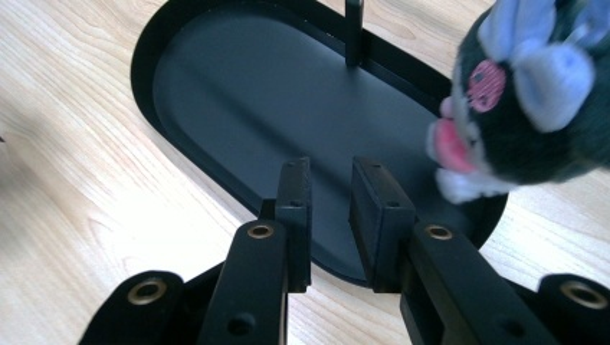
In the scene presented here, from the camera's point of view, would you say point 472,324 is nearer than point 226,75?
Yes

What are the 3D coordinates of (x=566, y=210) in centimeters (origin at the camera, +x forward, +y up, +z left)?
(20.9, -2.6, -17.6)

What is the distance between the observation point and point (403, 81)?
0.789 ft

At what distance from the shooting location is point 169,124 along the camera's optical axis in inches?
10.28

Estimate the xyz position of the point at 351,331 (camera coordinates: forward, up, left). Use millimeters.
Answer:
(206, -105, -31)

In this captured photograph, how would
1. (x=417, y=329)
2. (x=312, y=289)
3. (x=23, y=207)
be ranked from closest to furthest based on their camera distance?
1. (x=417, y=329)
2. (x=312, y=289)
3. (x=23, y=207)

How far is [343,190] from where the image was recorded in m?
0.23

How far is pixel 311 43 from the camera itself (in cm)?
26.2

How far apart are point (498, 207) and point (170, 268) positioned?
227 millimetres

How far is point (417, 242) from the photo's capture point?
7.0 centimetres

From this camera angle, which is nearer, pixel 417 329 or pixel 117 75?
pixel 417 329

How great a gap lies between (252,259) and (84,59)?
326 mm

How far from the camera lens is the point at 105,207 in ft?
0.82

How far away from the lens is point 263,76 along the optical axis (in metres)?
0.26

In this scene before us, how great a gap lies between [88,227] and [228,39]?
0.19 meters

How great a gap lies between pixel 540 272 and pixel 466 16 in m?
0.20

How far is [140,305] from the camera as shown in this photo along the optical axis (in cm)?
5.3
